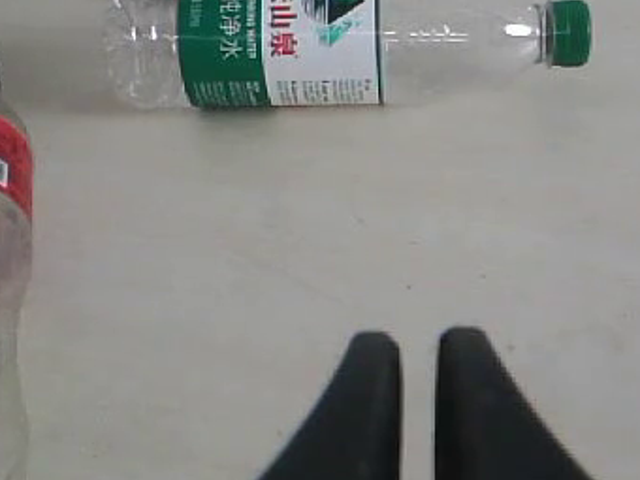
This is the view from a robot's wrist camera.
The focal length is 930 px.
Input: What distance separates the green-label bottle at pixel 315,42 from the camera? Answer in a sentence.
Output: The depth is 41.5 cm.
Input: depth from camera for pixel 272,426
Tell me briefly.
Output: Close to 32.6 cm.
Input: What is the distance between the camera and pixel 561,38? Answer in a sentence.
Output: The camera is 42.0 cm from pixel 561,38.
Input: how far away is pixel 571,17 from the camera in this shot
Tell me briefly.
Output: Close to 42.1 cm.
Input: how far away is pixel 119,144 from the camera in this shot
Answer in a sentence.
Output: It's about 44.9 cm away.
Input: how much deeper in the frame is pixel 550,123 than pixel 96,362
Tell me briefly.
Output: By about 8.0 cm.
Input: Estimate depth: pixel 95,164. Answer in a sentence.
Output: The camera is 44.0 cm from pixel 95,164.
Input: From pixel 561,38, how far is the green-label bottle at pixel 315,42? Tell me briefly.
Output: Just about 11.6 cm.
